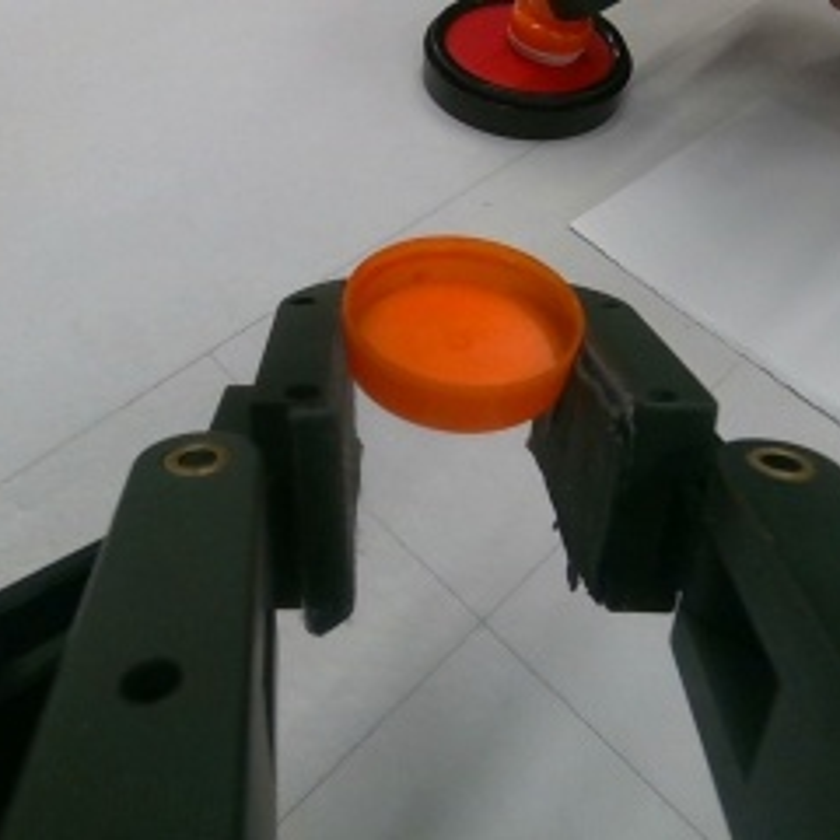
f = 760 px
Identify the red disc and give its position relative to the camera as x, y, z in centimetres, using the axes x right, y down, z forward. (2.8, -12.1, 24.8)
